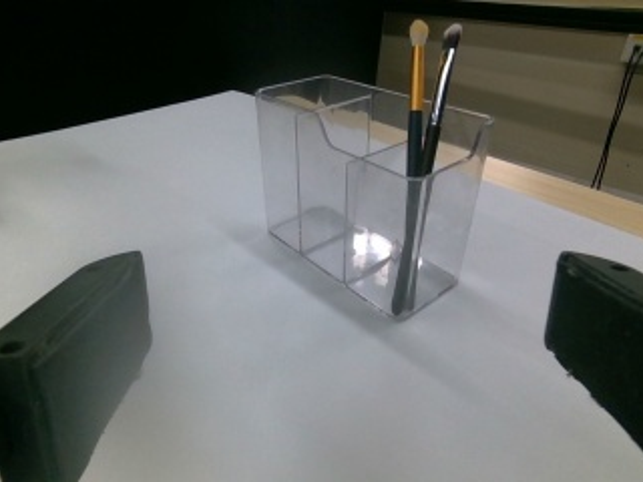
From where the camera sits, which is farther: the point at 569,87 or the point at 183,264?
the point at 569,87

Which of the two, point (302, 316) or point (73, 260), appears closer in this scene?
point (302, 316)

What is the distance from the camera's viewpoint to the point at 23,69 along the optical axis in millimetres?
982

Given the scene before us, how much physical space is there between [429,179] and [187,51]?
1.121 meters

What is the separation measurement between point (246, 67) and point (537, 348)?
3.875ft

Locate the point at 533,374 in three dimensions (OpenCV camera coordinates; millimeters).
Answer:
(99, 62, 206)

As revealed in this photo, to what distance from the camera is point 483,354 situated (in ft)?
0.709

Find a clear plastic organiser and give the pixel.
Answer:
(372,189)

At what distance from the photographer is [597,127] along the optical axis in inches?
49.81

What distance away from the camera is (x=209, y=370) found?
8.20 inches

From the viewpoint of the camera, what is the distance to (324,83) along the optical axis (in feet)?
0.929

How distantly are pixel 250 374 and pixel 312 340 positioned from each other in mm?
37

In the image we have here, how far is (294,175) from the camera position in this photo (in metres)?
0.257

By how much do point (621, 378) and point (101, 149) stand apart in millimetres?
486

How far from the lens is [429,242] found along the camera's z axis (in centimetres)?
21.8

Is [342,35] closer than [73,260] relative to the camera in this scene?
No

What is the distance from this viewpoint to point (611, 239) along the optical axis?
0.301 m

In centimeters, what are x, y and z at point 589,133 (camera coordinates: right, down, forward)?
(77.9, -31.3, 128.5)
